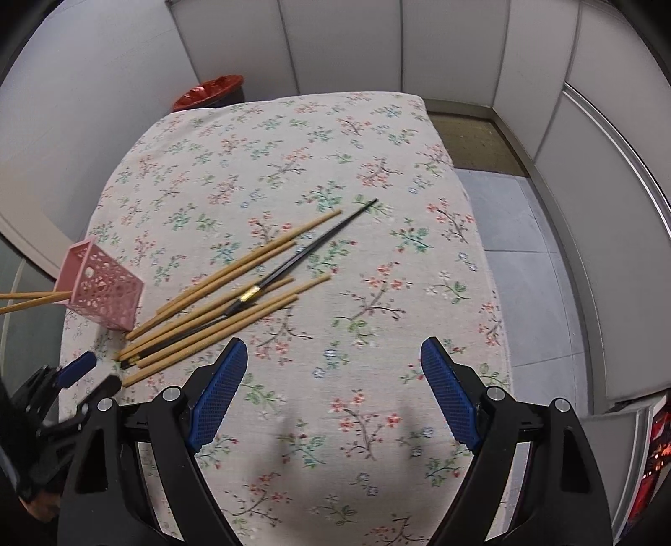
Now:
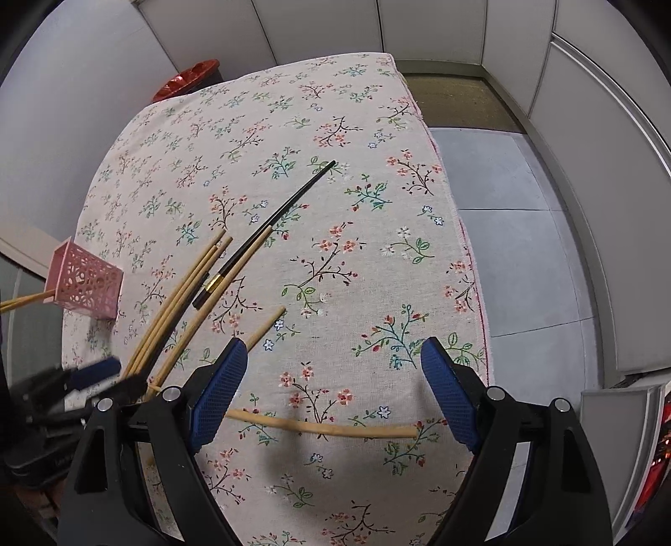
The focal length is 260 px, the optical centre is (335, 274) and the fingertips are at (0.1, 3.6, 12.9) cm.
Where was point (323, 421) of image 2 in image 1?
[372, 443]
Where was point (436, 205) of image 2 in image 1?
[470, 252]
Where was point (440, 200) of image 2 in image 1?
[474, 248]
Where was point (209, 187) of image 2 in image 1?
[248, 210]
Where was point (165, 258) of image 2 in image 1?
[196, 276]
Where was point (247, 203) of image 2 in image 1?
[292, 232]
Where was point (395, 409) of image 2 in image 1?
[437, 429]
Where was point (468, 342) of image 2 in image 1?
[496, 371]
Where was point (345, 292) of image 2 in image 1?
[394, 326]
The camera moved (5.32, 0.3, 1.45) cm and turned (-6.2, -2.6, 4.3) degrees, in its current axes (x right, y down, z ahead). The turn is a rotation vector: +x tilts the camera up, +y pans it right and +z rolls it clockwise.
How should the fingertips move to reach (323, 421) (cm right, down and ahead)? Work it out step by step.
Same point in image 1: (372, 443)
Lens distortion: too large to triangulate
Estimated depth ≈ 16.3 cm
Right of the camera ≈ -0.9 cm
Down from the camera ≈ 10.4 cm
From the fingertips = (right, down, depth) − fingertips = (-0.9, 10.4, 16.3) − (0.1, 3.6, 12.9) = (-1.0, 6.8, 3.4) cm
If I closed now, would that point be between the fingertips? no
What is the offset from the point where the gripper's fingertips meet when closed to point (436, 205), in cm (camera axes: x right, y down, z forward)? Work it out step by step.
Same point in image 1: (470, 252)
Lens distortion: too large to triangulate
Estimated depth ≈ 20.6 cm
Right of the camera ≈ 8.7 cm
Down from the camera ≈ -6.0 cm
From the fingertips = (right, down, depth) − fingertips = (8.7, -6.0, 20.6) − (0.1, 3.6, 12.9) = (8.6, -9.6, 7.7) cm
If I closed now, would that point be between the fingertips? no
